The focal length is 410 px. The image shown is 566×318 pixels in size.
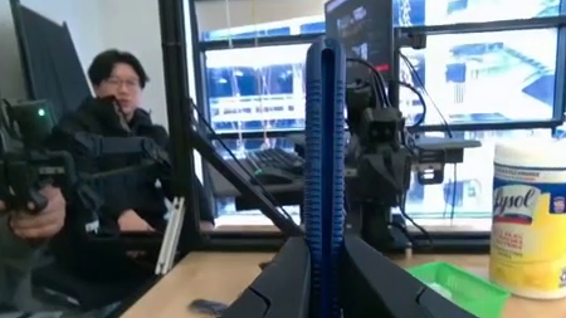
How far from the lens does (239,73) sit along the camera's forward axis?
3621mm

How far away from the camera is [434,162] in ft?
1.949

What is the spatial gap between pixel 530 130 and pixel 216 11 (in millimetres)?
2806

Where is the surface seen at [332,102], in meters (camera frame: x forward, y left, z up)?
(0.103, -0.012, 0.014)

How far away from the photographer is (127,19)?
3.256 m

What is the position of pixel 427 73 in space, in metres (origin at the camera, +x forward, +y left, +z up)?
(3.466, -1.215, 0.717)

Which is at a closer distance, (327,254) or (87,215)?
(327,254)

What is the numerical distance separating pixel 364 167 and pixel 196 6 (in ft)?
11.240

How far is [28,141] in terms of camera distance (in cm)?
68.7

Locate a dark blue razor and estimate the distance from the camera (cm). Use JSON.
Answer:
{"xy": [321, 194], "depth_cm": 10.1}

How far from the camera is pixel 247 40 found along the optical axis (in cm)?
357.2

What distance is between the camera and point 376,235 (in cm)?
71.8

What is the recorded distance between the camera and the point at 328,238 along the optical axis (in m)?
0.099

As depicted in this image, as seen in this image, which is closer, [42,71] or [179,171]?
[179,171]

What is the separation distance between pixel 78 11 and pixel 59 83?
730 mm

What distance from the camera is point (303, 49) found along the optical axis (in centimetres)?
350.7

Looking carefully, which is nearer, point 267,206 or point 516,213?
point 516,213

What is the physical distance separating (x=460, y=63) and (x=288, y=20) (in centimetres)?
147.8

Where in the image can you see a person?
(112, 131)
